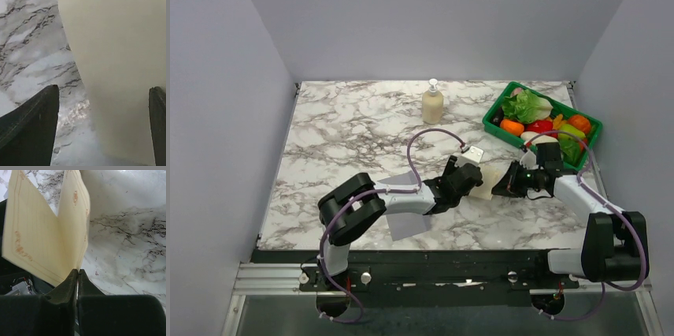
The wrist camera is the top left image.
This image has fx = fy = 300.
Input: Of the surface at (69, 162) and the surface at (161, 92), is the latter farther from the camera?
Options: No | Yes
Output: No
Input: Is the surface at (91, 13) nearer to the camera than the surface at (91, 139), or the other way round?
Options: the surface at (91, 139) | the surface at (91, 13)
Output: the surface at (91, 13)
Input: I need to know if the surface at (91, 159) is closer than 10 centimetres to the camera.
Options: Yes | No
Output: No
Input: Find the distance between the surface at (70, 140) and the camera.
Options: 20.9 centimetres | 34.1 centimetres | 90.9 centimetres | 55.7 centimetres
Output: 20.9 centimetres
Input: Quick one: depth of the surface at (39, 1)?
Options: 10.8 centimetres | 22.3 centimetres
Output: 22.3 centimetres
